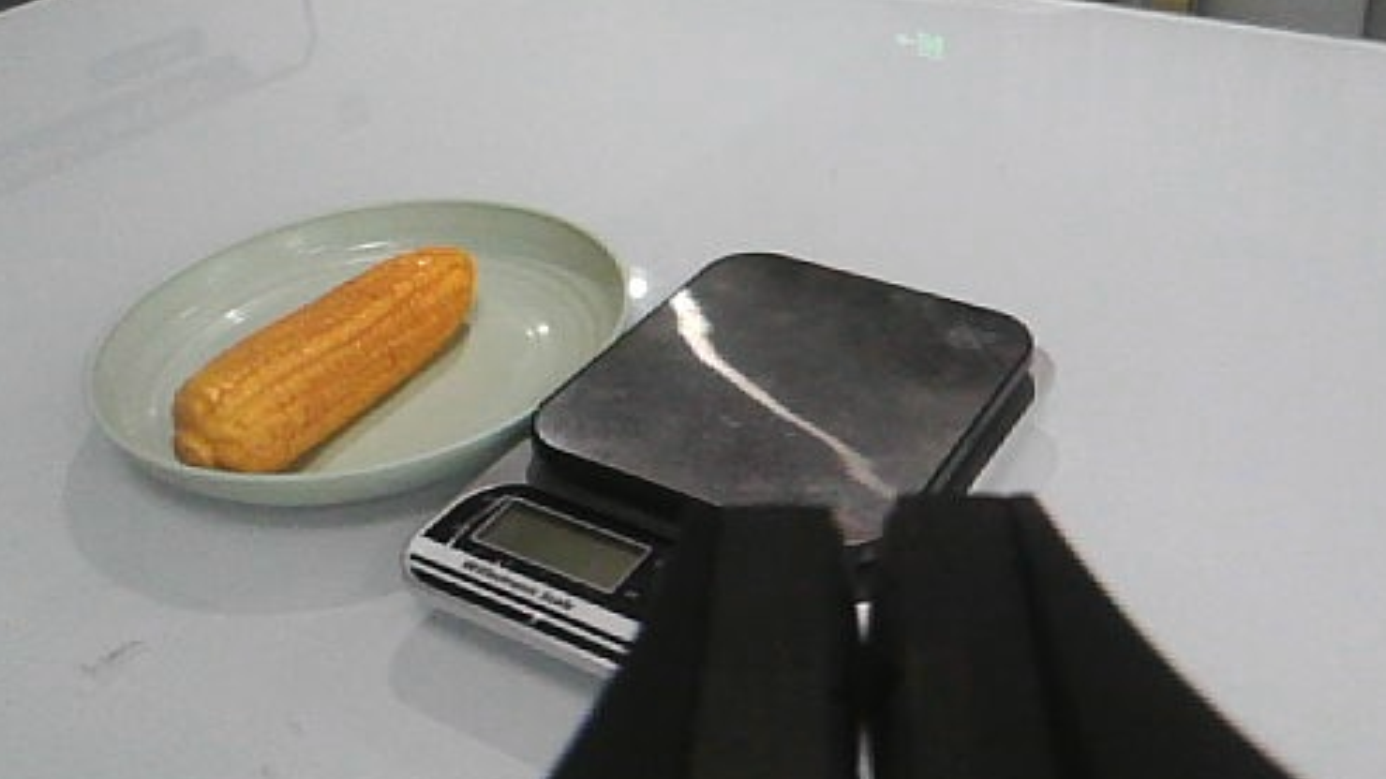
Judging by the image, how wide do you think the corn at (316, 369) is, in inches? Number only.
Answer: 1.7
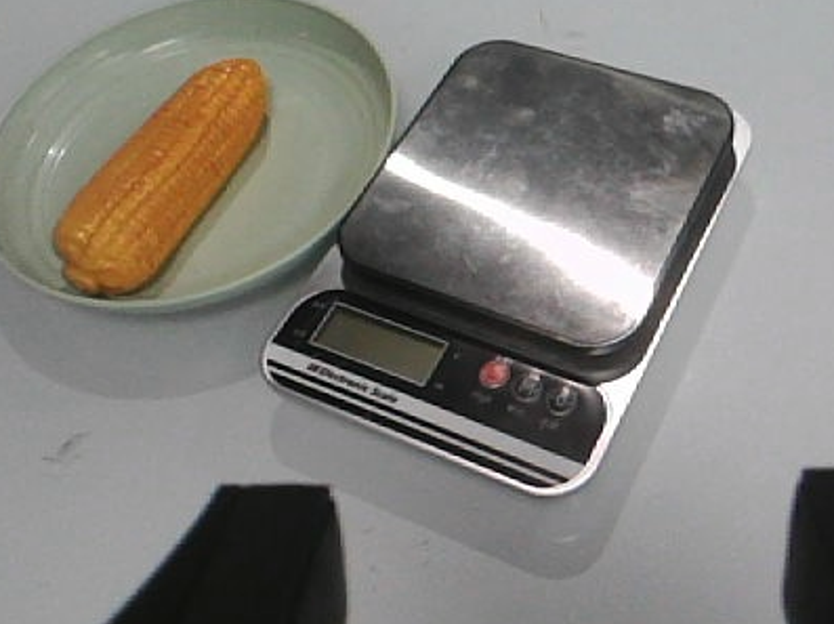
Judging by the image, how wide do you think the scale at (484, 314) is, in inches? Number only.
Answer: 5.5
